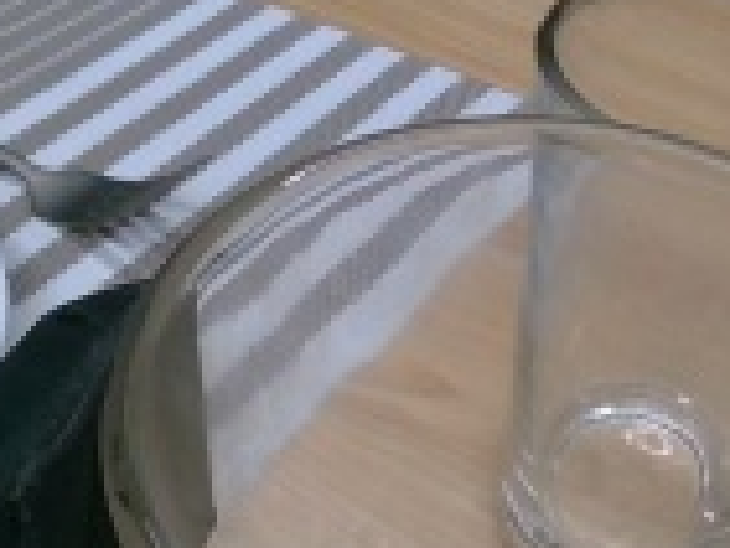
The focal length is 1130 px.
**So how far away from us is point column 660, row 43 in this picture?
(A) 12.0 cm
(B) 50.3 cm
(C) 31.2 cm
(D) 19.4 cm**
D

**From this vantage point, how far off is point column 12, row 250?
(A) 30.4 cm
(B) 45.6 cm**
A

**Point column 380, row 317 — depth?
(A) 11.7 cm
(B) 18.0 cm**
A

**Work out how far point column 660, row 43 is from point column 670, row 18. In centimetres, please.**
0.5 cm

